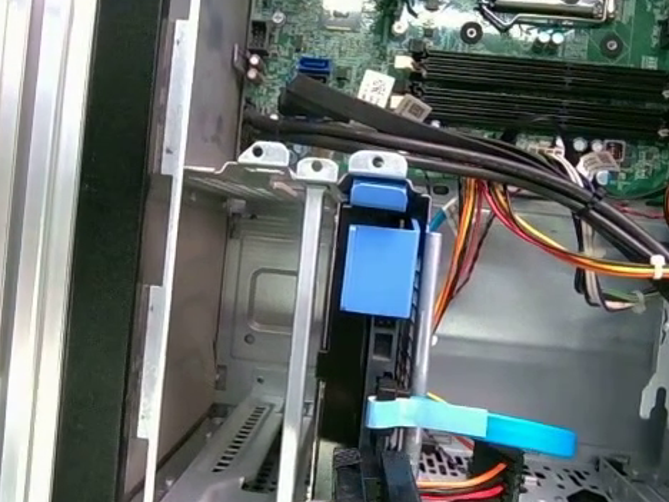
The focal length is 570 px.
[request] Could you check which is nearer to the camera, pixel x=165, y=311 or pixel x=639, y=464? Answer in a sentence.
[reply] Pixel x=165, y=311 is nearer.
[request] please estimate depth for pixel x=139, y=43
Answer in a sentence.
[reply] Its depth is about 15.5 centimetres.
[request] Which one is more in the foreground, pixel x=167, y=491 or pixel x=496, y=80? Answer in a sentence.
[reply] It's pixel x=167, y=491.
[request] I want to know how far pixel x=173, y=251 is from the camera. Answer in a sentence.
[reply] It's roughly 16.4 centimetres from the lens.
[request] How far away from the viewer does pixel x=390, y=172 sit? Answer in a sentence.
[reply] Its depth is about 16.7 centimetres.
[request] distance between pixel x=139, y=43 and pixel x=173, y=251? Tell me briefly.
[reply] 5.8 centimetres
